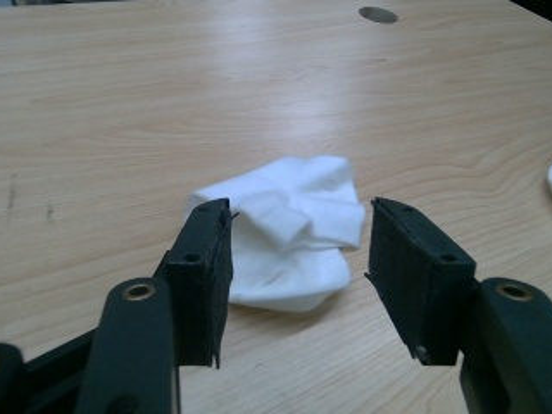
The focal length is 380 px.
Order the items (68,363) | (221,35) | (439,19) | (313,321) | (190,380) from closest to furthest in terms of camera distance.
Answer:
(68,363), (190,380), (313,321), (221,35), (439,19)

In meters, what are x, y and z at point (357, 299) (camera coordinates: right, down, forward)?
(0.043, 0.049, 0.199)

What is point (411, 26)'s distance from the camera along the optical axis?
0.45 m

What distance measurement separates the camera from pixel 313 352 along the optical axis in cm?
17.7

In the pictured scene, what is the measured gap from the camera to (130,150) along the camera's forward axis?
253 millimetres

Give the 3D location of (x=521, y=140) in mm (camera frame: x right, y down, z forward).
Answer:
(204, -55, 317)

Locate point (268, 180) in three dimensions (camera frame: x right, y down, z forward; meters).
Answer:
(-0.005, -0.016, 0.220)

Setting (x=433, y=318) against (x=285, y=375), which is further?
(x=285, y=375)

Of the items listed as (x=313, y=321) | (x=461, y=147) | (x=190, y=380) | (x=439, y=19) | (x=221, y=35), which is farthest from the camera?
(x=439, y=19)

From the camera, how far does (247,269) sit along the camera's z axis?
0.19 metres

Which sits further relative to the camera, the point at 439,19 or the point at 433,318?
the point at 439,19

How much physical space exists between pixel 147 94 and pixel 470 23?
0.42m

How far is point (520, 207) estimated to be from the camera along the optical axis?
262 millimetres

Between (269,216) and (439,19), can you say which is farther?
(439,19)

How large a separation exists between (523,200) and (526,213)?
0.038 feet

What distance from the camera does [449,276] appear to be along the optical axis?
72 mm

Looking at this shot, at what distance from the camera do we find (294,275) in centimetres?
19.2

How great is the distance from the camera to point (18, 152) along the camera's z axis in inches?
9.38

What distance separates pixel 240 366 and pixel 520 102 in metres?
0.35

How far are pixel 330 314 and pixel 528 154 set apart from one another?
0.753ft

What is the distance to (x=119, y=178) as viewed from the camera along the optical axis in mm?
234

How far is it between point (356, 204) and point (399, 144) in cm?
9.2

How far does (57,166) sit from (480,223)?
276 mm
